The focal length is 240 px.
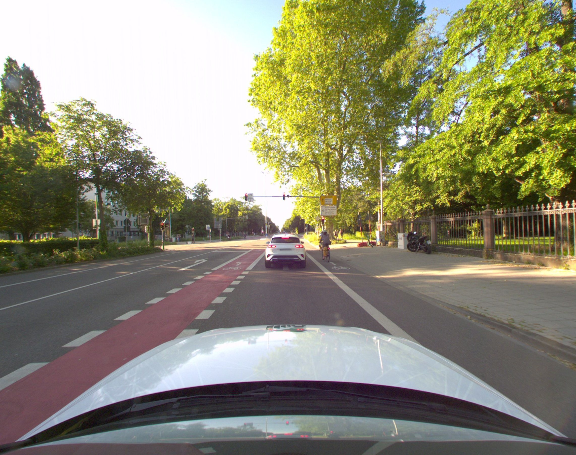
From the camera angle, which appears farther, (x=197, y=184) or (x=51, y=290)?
(x=197, y=184)

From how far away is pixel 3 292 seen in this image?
6.95 metres

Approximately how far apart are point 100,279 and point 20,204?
816 inches

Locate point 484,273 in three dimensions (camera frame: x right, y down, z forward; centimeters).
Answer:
(604, 141, 763)

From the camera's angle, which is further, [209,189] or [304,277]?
[209,189]

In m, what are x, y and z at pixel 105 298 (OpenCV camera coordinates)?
(-4.53, 1.73, 5.91)

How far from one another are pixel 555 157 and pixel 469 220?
11.3 feet

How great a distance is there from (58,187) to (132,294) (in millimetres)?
16466

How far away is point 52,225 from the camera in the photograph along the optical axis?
78.8 ft

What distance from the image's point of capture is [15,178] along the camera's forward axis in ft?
59.7

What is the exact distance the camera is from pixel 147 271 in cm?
1021

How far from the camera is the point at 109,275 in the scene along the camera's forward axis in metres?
9.53

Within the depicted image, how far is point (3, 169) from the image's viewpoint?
62.8 feet

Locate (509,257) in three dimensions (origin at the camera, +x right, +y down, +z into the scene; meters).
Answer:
(8.24, 1.13, 9.28)

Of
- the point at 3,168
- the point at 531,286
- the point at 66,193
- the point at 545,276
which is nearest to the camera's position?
the point at 531,286

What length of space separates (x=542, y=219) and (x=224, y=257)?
14369 millimetres

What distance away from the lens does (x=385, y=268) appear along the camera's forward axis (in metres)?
10.1

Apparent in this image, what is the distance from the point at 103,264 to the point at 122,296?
35.6 feet

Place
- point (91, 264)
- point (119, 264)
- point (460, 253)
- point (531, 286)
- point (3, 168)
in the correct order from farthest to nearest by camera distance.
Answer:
point (3, 168) > point (91, 264) > point (119, 264) > point (460, 253) > point (531, 286)

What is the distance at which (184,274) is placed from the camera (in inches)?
357

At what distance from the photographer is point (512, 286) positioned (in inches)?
242

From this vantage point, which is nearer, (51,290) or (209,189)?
(51,290)

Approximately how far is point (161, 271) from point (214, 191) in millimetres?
63837
